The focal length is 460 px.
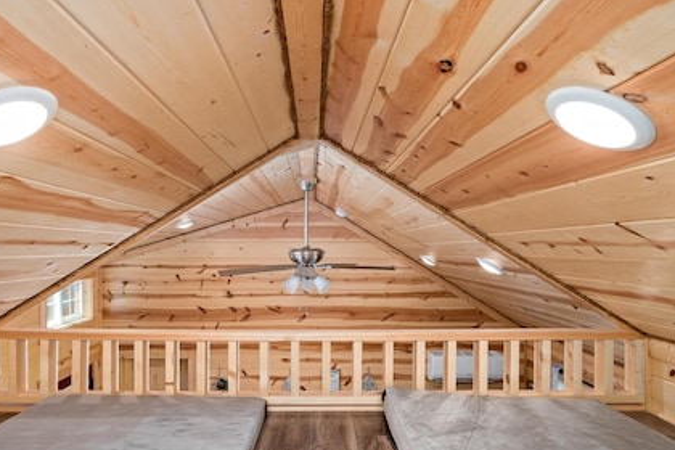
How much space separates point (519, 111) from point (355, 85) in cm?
59

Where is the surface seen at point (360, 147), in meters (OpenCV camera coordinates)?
(0.11, -0.38, 2.35)

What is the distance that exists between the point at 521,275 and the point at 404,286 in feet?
8.95

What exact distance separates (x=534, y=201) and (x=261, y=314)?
452 cm

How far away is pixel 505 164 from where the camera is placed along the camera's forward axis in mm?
1707

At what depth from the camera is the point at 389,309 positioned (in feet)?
19.2

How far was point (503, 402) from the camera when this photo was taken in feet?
8.65

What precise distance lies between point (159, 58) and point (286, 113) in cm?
91

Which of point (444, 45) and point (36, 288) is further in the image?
point (36, 288)

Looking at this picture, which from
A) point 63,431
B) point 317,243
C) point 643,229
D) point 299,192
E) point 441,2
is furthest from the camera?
point 317,243

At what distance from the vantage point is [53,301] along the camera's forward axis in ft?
16.0

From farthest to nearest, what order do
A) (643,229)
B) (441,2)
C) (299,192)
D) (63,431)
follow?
(299,192) → (63,431) → (643,229) → (441,2)

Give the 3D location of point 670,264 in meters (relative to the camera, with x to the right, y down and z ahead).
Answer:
(1.21, 0.15, 1.73)

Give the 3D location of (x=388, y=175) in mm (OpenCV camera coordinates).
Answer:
(266, -256, 2531)

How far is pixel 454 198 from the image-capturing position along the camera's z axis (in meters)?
2.33

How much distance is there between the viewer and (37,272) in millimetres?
2372

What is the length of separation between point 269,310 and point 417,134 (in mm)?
4438

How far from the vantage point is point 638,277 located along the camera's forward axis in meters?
2.04

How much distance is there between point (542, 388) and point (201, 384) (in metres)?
2.19

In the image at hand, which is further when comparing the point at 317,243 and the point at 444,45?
the point at 317,243

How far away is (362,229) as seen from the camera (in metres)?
5.59

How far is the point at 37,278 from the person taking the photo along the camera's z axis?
2.47 meters

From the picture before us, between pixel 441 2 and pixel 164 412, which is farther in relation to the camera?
pixel 164 412
